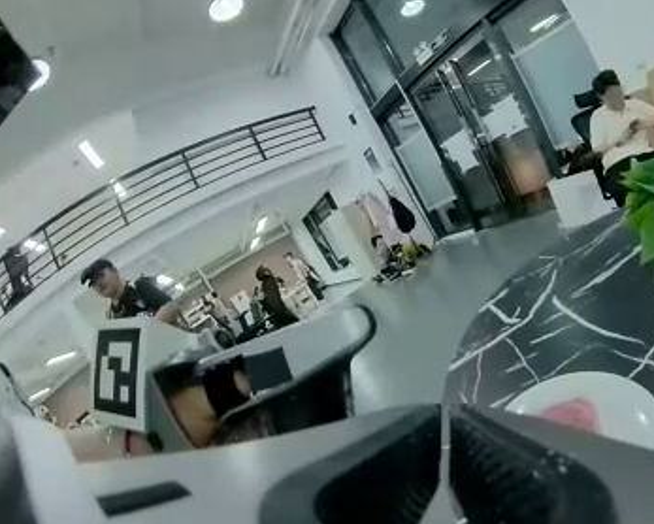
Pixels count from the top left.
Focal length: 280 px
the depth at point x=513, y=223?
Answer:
around 11 feet
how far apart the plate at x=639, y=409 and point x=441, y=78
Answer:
around 14 feet
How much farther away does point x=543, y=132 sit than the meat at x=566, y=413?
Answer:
around 7 feet
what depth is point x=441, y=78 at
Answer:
around 11 feet
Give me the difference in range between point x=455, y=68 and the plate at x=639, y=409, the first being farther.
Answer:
around 10 feet
